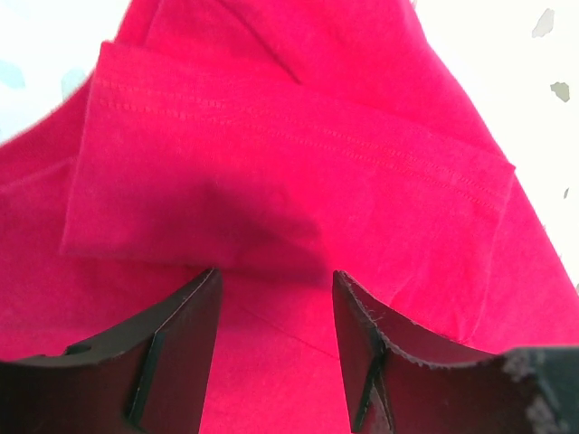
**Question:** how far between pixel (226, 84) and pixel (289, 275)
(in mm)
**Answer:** ~82 millimetres.

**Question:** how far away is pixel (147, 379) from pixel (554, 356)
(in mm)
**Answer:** ~70 millimetres.

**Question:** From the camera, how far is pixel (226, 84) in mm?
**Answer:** ~132 millimetres.

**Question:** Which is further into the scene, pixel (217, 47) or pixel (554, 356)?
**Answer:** Pixel (217, 47).

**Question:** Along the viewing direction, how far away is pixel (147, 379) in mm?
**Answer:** ~72 millimetres.

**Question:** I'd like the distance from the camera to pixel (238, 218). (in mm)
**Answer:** ~141 millimetres.

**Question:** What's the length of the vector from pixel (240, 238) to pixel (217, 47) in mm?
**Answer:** ~73 millimetres.

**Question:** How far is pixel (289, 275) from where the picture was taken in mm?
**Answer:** ~155 millimetres.

